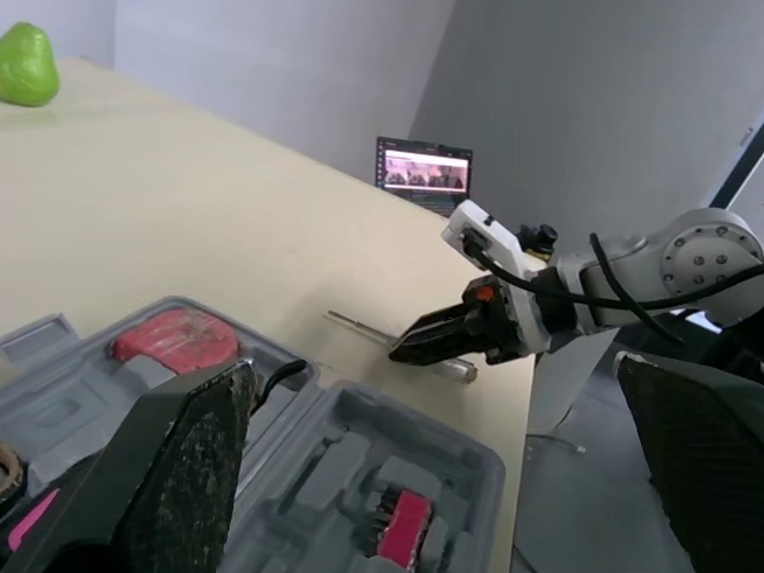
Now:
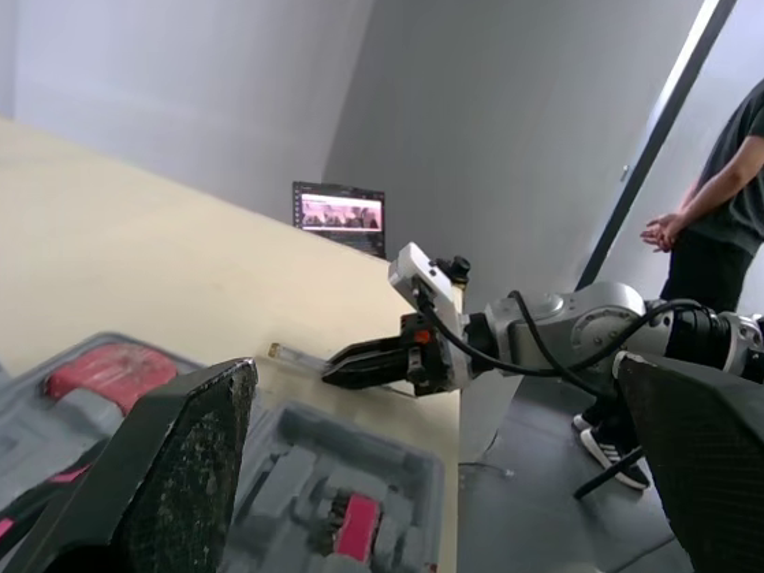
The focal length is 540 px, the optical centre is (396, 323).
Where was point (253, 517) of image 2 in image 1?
[298, 507]
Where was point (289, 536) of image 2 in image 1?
[333, 530]
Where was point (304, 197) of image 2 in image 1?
[387, 153]
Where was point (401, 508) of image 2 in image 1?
[454, 508]
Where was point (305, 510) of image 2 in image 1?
[353, 501]
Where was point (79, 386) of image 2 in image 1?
[142, 352]
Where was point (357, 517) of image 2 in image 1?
[405, 517]
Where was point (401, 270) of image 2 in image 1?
moved
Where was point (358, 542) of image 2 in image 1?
[404, 545]
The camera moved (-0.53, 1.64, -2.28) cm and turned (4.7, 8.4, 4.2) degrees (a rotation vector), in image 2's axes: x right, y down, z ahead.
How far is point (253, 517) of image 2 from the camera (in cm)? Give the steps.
Match in image 1: (298, 507)
Lens distortion: small
Corrected for the turn = (298, 507) rotated by (-4.7, -8.4, -4.2) degrees = (225, 576)
Disparity in y = 576 - 517 = 59 px
Pixels from centre = 576 - 323 = 253 px
Depth = (focal length * move down - pixels from centre * move ahead) / disparity = (540 * 1.64 - 253 * (-2.28)) / 59 = (885.6 - (-576.84)) / 59 = 1462.44 / 59 = 24.8 cm
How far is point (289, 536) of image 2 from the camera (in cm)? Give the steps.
Match in image 1: (333, 530)
Lens distortion: small
Corrected for the turn = (333, 530) rotated by (-4.7, -8.4, -4.2) degrees = (265, 596)
Disparity in y = 596 - 536 = 60 px
Pixels from centre = 596 - 323 = 273 px
Depth = (focal length * move down - pixels from centre * move ahead) / disparity = (540 * 1.64 - 273 * (-2.28)) / 60 = (885.6 - (-622.44)) / 60 = 1508.04 / 60 = 25.1 cm
